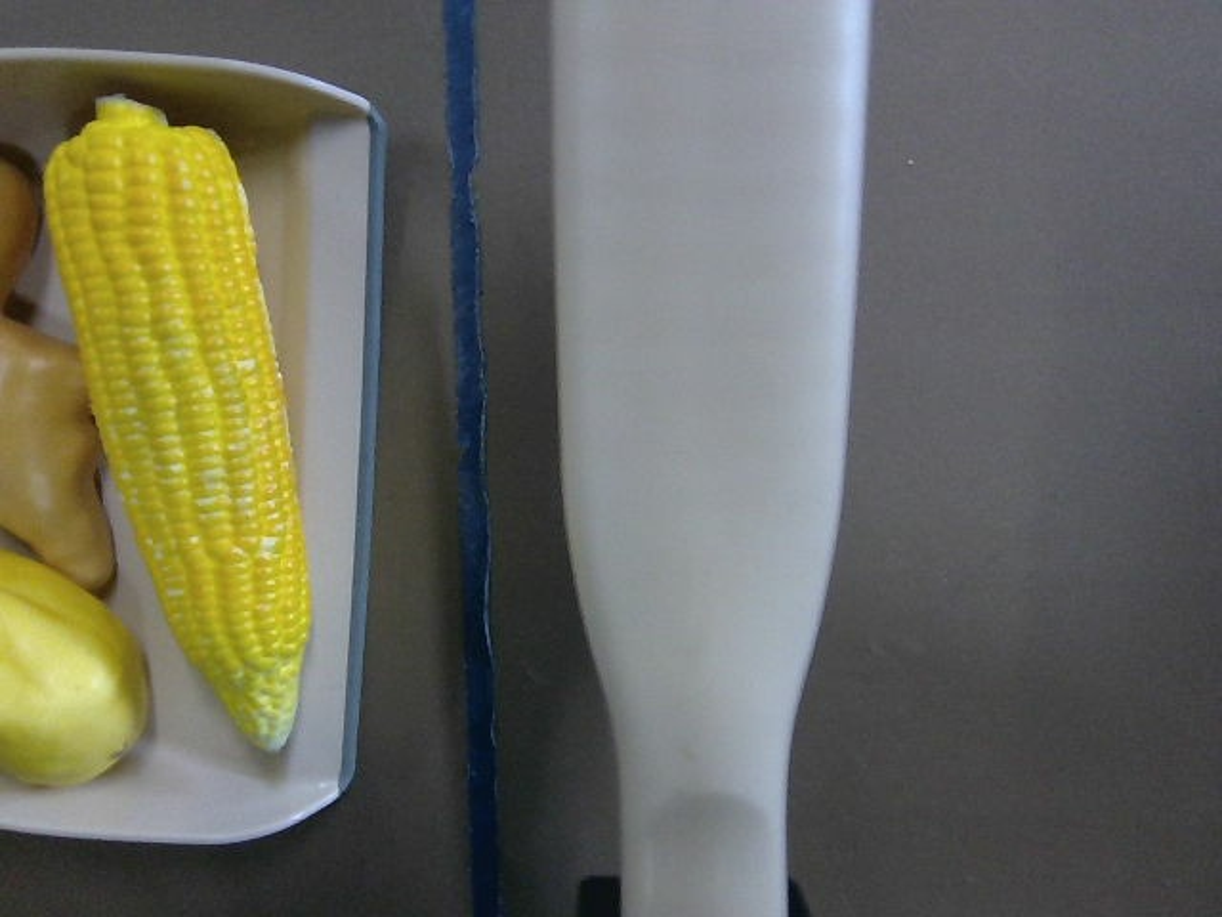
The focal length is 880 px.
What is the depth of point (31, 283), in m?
0.273
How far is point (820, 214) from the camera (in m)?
0.101
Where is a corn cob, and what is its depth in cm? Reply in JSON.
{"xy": [146, 199], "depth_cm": 22.2}
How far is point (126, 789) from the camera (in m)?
0.292
